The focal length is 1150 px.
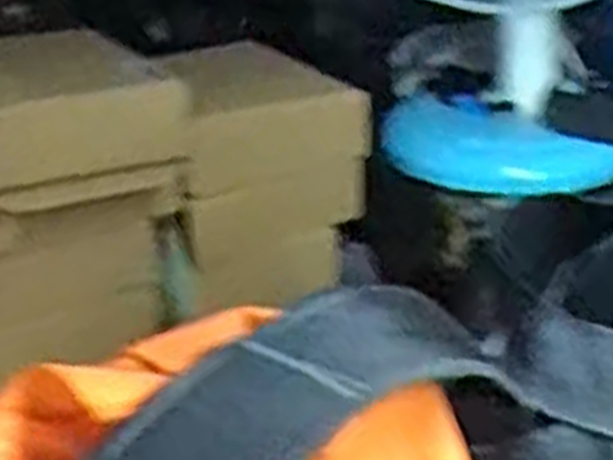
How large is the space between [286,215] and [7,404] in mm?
764

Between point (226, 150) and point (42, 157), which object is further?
point (226, 150)

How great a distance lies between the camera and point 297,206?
3.990 feet

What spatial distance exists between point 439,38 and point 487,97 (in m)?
0.100

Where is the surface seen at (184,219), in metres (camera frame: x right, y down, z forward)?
(-0.120, -0.010, 1.141)

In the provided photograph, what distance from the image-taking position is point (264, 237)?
121.6 cm

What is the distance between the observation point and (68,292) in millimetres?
1106

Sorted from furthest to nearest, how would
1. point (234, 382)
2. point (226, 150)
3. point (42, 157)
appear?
point (226, 150) → point (42, 157) → point (234, 382)

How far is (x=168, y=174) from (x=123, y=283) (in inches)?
5.25

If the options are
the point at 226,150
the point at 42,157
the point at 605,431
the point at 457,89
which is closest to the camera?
the point at 605,431

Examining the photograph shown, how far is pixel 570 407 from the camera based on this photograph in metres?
0.567

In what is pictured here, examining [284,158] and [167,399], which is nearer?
[167,399]

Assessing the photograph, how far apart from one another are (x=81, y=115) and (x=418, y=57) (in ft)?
1.647

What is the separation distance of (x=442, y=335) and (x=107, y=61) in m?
0.832

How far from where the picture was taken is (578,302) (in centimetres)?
59.1

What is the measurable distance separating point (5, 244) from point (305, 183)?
0.321 metres

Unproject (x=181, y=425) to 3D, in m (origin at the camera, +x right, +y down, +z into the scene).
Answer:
(-0.043, 0.068, 0.405)

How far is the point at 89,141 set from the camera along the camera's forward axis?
3.355 ft

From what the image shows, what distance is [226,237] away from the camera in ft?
3.904

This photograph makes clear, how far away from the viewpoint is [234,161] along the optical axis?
3.740 ft

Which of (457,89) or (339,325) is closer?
(339,325)

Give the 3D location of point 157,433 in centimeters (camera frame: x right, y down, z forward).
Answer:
(-5.2, 7.1, 40.8)

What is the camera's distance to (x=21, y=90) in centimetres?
108.2
